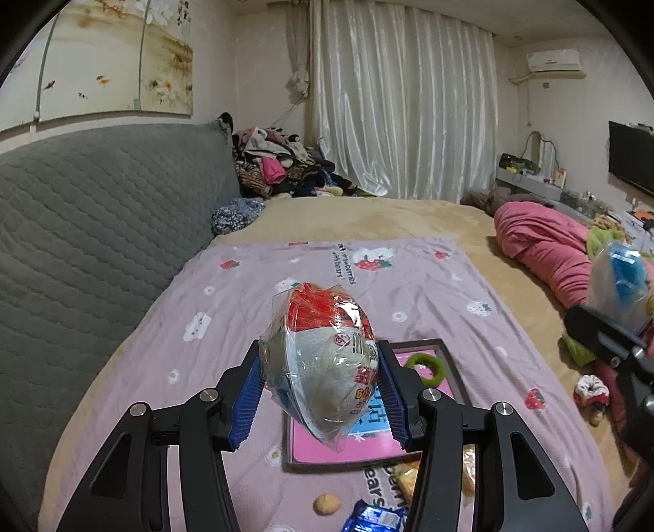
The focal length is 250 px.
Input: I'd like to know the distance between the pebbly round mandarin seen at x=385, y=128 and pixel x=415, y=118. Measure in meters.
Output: I can't answer that: there isn't a pebbly round mandarin in the photo.
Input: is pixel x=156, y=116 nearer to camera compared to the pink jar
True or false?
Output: There isn't a pink jar in this view.
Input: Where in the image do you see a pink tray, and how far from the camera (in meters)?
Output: x=370, y=444, 0.329 meters
